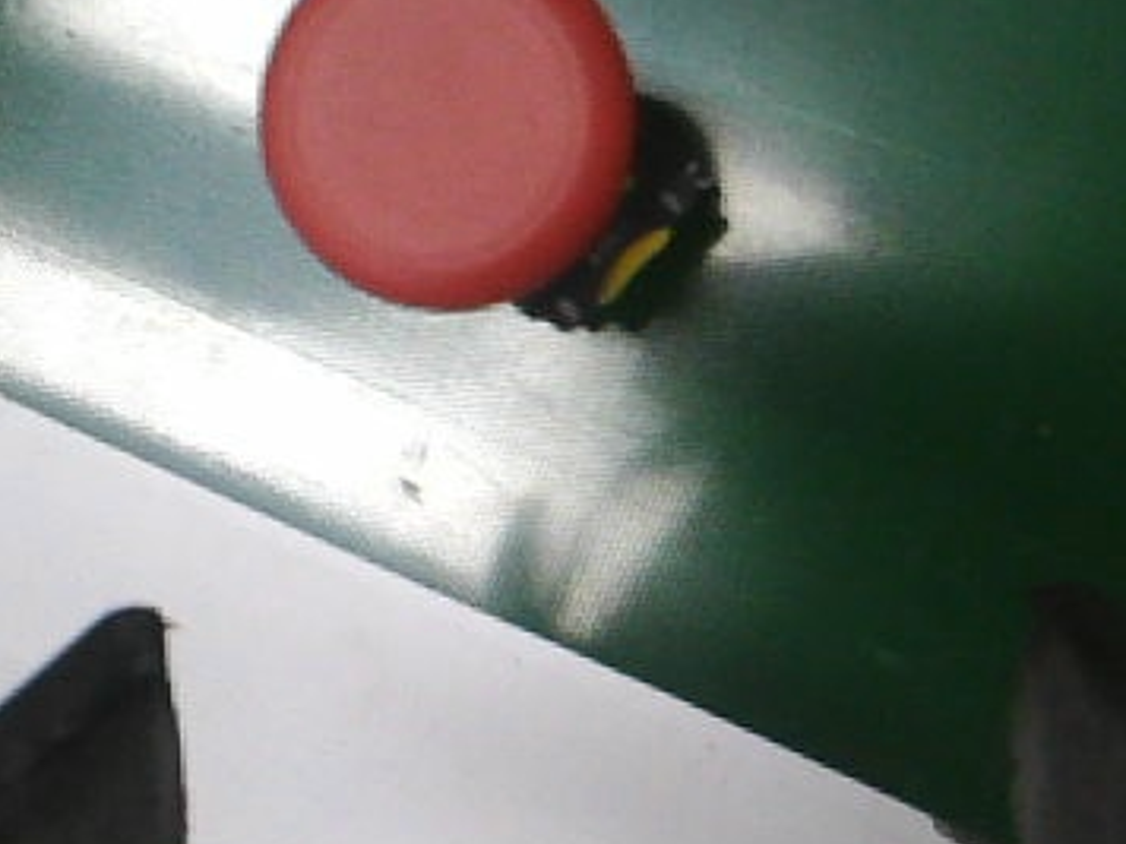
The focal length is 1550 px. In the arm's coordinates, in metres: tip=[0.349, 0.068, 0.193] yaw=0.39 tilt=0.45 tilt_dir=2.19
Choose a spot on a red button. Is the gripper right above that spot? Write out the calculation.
Red button: at (450, 93)
Spot straight below the gripper: (707, 570)
Error right in the picture ≈ -0.018 m
Error up in the picture ≈ 0.053 m
Picture right, in the arm's axes = (cos(yaw), sin(yaw)) = (cos(0.39), sin(0.39)) = (0.925, 0.380)
Picture up, in the arm's axes = (-sin(yaw), cos(yaw)) = (-0.380, 0.925)
Move = error right × picture right + error up × picture up = -0.018 × (0.925, 0.380) + 0.053 × (-0.380, 0.925) = (-0.037, 0.042) m
Target = tip + move = (0.349, 0.068) + (-0.037, 0.042) = (0.312, 0.110) m
Length of the move = √((-0.037)² + 0.042²) = 0.056 m
Lined up (within 0.02 m)? 0.056 ≥ 0.02, so no
